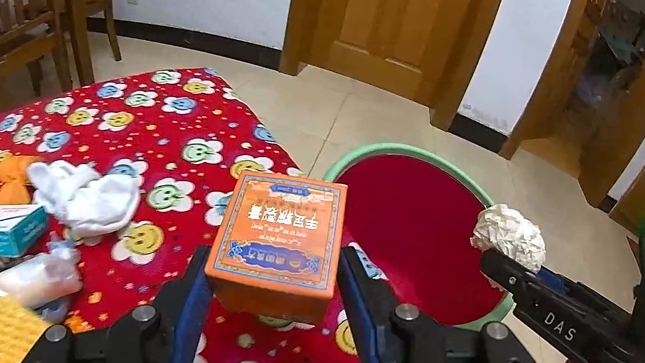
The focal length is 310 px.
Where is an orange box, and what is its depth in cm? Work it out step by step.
Location: (273, 259)
Edges: (216, 235), (338, 255)
Apparent size = sqrt((338 - 216)^2 + (255 - 235)^2) = 124 px
Real size ≈ 4.3 cm
Distance from the camera = focal length * real size / apparent size = 310 * 4.3 / 124 = 10.8 cm
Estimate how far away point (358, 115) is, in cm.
147.6
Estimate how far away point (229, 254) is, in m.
0.10
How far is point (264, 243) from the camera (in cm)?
10.5
